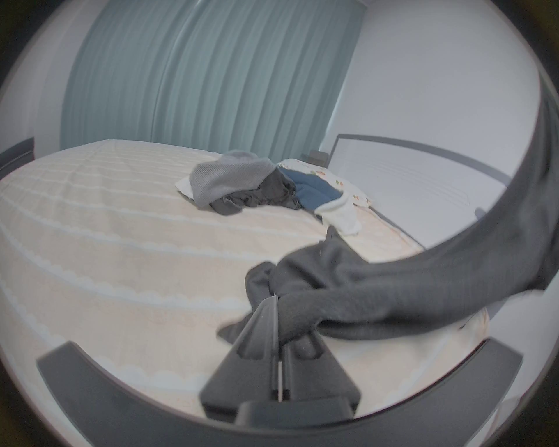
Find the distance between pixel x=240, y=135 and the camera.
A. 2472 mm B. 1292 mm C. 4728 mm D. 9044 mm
B. 1292 mm
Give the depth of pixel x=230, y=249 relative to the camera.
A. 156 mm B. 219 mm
B. 219 mm
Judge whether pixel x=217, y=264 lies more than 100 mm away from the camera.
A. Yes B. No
A. Yes
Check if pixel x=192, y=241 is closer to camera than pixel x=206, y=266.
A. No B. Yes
A. No
